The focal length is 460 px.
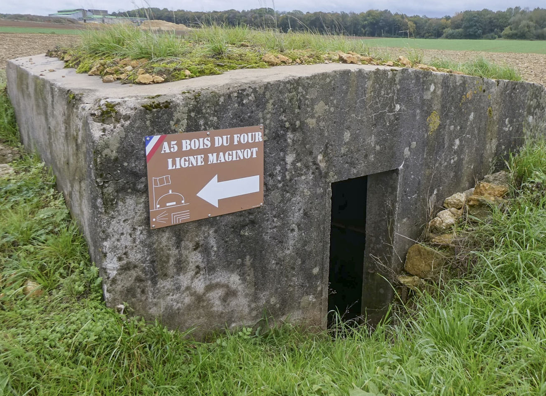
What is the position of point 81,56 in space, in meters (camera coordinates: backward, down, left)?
(-4.37, -1.30, 1.77)

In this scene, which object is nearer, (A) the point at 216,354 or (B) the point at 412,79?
(A) the point at 216,354

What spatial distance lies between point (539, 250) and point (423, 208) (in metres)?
1.32

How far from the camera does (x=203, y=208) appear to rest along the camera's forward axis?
289 centimetres

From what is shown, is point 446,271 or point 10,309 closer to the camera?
point 10,309

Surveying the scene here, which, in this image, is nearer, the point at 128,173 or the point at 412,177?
the point at 128,173

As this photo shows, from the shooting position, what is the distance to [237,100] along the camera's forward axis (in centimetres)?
290

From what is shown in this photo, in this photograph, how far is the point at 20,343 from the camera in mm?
2324

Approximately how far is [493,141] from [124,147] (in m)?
4.05

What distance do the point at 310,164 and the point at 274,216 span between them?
0.47m

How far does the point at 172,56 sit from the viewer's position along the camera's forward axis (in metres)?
3.57

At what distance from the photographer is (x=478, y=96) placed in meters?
4.58

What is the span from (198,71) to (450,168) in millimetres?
2696

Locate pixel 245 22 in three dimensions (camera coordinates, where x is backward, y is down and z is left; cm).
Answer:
(-522, -197, 30)

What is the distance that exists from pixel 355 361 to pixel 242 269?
0.98m

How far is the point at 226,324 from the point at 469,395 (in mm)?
1640

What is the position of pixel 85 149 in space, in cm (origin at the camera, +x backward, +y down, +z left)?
(-257, -26, 102)

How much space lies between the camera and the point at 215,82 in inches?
116

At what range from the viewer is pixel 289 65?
3714mm

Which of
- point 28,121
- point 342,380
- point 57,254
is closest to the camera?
point 342,380

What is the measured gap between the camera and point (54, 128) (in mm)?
3326

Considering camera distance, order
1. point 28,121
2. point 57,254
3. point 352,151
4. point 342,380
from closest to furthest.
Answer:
point 342,380 < point 57,254 < point 352,151 < point 28,121

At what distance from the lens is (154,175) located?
105 inches
